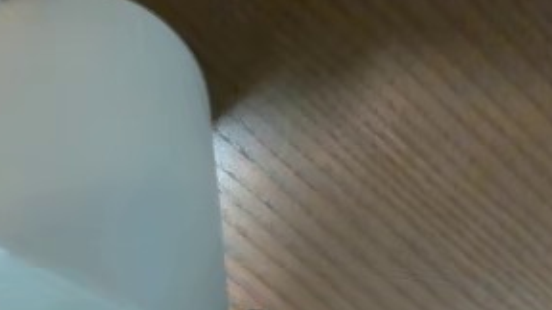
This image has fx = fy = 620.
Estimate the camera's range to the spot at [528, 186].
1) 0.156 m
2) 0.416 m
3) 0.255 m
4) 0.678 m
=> 1
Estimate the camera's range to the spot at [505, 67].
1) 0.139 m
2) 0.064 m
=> 1
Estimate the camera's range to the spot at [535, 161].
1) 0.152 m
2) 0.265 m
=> 1
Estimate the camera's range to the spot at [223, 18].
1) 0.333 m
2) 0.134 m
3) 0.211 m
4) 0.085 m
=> 2
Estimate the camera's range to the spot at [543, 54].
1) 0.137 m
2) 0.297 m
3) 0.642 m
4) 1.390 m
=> 1
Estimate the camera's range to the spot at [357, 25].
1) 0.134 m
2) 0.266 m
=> 1
